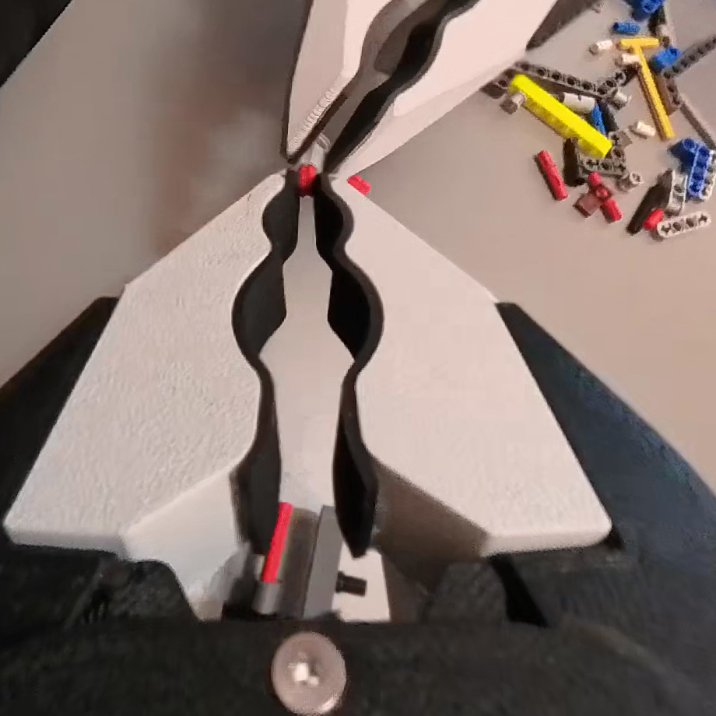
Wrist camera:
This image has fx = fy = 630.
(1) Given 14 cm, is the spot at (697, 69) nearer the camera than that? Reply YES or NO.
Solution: NO
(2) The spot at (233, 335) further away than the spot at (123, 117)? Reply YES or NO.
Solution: NO
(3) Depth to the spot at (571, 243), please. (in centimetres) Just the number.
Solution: 27.7
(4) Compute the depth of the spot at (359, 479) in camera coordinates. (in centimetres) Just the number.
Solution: 7.5
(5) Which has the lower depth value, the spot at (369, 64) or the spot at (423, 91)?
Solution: spot at (423, 91)
